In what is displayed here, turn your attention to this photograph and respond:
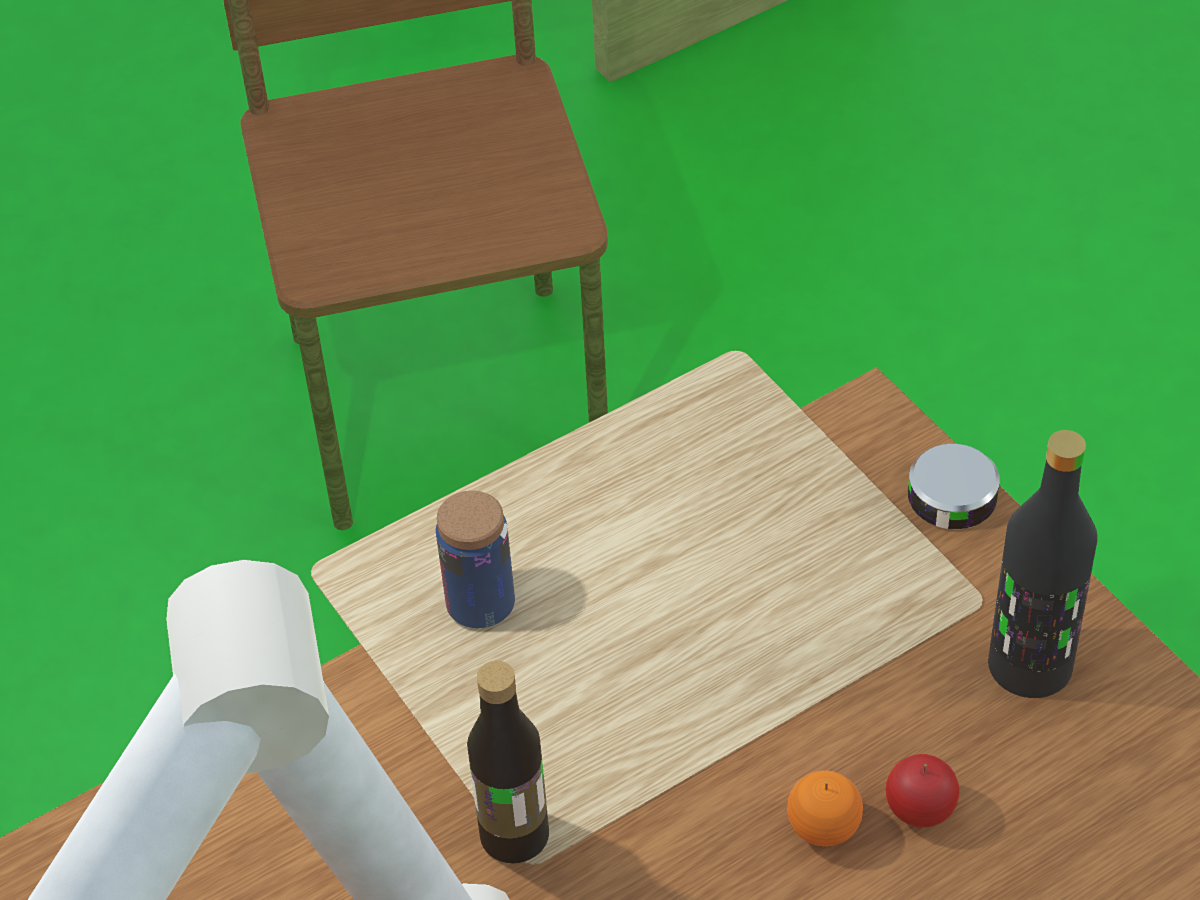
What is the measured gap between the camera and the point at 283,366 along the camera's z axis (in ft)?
11.89

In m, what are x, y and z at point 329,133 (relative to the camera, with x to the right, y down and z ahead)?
(-0.371, -0.434, 3.277)

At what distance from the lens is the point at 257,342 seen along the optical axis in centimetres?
366.1

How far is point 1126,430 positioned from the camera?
3477 mm

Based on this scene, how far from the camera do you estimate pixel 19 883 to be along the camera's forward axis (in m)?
2.05

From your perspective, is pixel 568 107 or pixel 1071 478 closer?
pixel 1071 478

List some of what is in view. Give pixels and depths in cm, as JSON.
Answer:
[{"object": "can", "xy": [953, 486], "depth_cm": 225.3}, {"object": "jar", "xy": [475, 559], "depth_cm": 212.2}]

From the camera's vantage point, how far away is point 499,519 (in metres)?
2.12

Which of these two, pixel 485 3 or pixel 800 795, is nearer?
pixel 800 795

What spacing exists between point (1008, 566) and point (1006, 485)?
1.41 meters

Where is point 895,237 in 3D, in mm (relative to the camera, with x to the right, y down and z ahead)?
(465, -334, 3760)

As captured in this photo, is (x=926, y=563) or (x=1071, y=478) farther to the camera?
(x=926, y=563)

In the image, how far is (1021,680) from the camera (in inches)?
83.38

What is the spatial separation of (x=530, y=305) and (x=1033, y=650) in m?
1.73

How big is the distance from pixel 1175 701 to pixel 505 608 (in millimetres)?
608

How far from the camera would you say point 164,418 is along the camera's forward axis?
356.4 cm

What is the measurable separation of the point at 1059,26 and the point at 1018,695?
7.230 feet

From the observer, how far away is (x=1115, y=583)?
329.4cm
